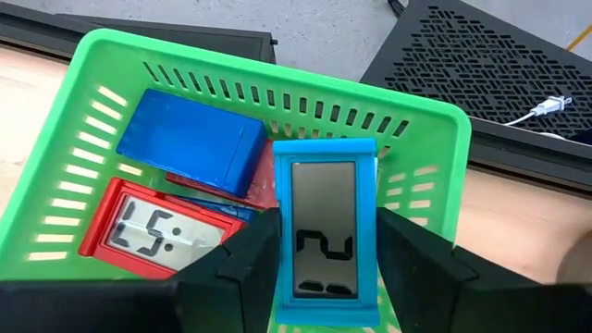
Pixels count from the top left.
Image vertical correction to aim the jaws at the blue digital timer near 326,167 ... up
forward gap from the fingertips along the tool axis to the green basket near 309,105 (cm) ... 3
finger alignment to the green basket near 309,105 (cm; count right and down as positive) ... [-1, -4]
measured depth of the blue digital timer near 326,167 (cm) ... 10
